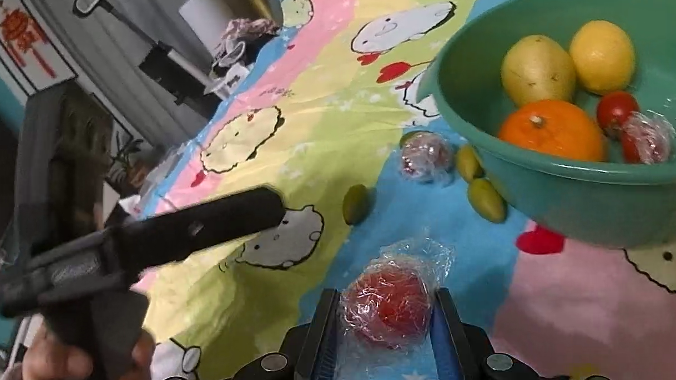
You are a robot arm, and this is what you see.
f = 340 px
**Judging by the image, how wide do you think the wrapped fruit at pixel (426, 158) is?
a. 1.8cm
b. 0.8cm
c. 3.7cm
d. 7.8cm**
c

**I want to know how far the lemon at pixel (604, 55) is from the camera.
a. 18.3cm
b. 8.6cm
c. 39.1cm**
a

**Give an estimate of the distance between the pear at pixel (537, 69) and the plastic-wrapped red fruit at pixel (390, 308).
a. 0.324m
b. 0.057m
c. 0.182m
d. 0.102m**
c

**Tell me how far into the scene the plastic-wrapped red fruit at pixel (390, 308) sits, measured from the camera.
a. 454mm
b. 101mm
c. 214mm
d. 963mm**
b

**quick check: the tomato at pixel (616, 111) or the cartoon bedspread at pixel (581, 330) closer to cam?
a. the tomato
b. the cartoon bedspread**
b

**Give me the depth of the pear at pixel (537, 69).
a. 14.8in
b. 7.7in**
b

